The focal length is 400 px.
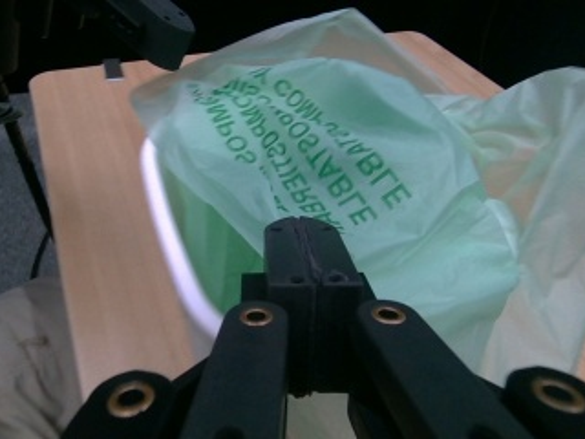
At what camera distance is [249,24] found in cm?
127.1

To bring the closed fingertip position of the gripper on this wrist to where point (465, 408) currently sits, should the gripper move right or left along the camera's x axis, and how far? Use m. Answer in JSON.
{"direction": "right", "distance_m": 0.021}

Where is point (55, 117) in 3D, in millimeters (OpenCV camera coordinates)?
(-253, -109, 405)

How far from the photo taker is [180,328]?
0.27 metres

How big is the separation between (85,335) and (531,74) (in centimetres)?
165.9

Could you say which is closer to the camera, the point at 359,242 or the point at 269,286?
the point at 269,286

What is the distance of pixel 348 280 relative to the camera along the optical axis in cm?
8.1

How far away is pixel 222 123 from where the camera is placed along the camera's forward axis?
165mm

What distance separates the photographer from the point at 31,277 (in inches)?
38.19

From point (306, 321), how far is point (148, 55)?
15.9cm

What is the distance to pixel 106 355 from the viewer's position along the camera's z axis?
25.2 cm

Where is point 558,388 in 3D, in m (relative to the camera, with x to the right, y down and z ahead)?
(0.036, 0.023, 0.056)

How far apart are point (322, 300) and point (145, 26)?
15.8cm

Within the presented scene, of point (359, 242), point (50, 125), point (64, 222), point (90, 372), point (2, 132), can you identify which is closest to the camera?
point (359, 242)

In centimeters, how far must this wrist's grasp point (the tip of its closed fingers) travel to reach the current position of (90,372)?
20.7

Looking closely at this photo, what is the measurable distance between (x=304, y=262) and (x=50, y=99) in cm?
45.6

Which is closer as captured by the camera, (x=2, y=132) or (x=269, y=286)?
(x=269, y=286)

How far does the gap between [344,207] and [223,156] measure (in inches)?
2.06

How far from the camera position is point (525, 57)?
143.5 centimetres

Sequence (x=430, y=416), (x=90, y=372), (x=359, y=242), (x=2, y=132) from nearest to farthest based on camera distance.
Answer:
(x=430, y=416) → (x=359, y=242) → (x=90, y=372) → (x=2, y=132)

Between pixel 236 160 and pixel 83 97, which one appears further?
pixel 83 97

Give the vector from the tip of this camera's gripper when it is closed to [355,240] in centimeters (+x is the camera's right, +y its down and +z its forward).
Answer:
(2.2, 0.1, 3.4)

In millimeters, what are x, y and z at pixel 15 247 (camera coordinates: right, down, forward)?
(-756, 77, 1025)

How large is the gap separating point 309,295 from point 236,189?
3.22 inches

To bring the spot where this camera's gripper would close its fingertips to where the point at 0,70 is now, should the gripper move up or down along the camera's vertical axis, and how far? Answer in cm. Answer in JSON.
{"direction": "up", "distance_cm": 9.8}

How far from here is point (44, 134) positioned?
1.265 feet

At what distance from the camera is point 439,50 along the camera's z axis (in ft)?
2.12
